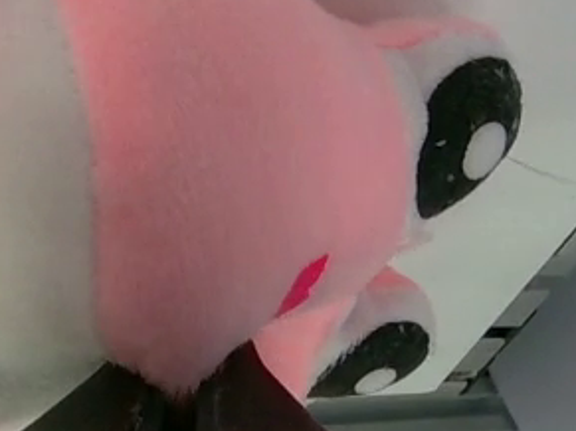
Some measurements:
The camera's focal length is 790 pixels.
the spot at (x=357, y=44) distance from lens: 118 millimetres
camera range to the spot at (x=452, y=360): 277 millimetres
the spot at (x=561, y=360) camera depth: 315 millimetres
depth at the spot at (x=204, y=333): 103 millimetres
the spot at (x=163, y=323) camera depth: 102 millimetres
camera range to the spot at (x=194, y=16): 104 millimetres
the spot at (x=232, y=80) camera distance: 104 millimetres
